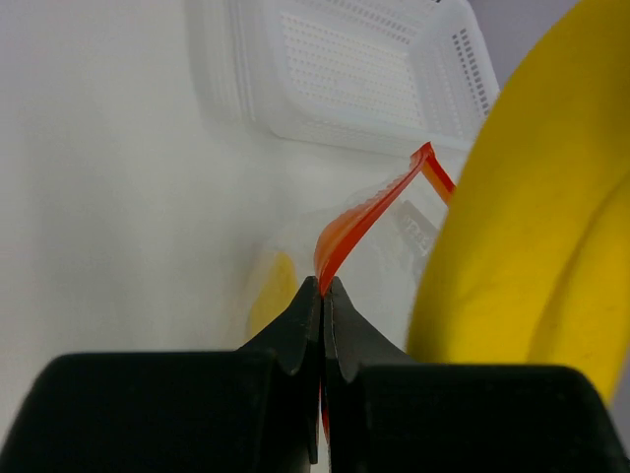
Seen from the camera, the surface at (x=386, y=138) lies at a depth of 17 in.
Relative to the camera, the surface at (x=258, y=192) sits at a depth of 16 in.
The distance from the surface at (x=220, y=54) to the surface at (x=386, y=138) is 8 in.
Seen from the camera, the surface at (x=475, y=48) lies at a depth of 21 in.
